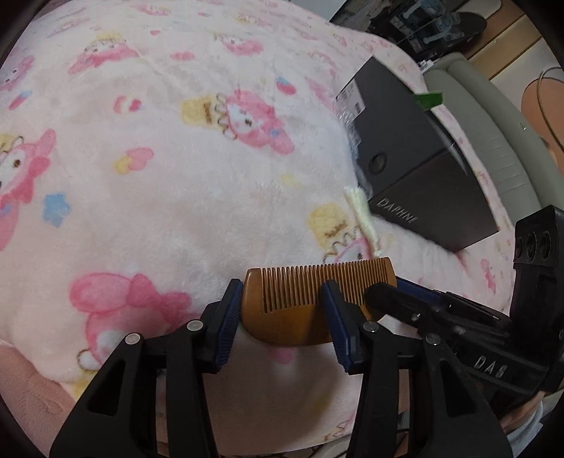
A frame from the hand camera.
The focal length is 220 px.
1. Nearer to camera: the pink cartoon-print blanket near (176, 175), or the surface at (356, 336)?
The surface at (356, 336)
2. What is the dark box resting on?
The dark box is resting on a fabric with a printed pattern.
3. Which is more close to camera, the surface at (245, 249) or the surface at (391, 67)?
The surface at (245, 249)
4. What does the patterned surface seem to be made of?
Soft cloth
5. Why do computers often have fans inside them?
Fans move air through the computer to keep its parts from overheating.
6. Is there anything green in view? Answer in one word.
Yes
